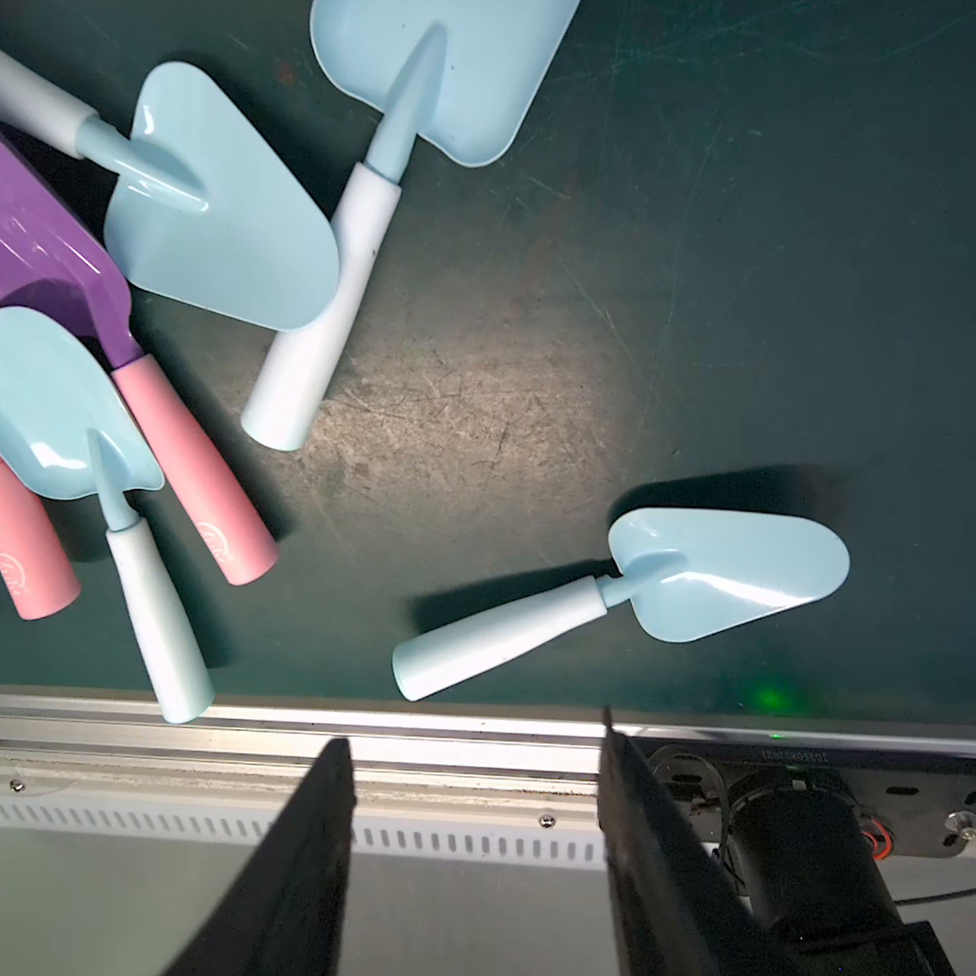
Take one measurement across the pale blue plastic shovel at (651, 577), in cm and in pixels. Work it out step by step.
Physical size ~ 15.9 cm
Opposite edges: (466, 617), (839, 538)
Apparent size = sqrt((839 - 466)**2 + (617 - 538)**2) = 381 px
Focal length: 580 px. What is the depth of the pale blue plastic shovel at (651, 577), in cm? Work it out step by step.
Distance from the camera = focal length * physical size / apparent size = 580 * 15.9 / 381 = 24.2 cm
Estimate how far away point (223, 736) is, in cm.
35.1
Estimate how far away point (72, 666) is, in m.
0.337
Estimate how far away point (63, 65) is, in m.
0.197
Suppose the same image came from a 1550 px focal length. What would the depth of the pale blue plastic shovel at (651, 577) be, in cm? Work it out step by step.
Distance from the camera = focal length * physical size / apparent size = 1550 * 15.9 / 381 = 64.7 cm
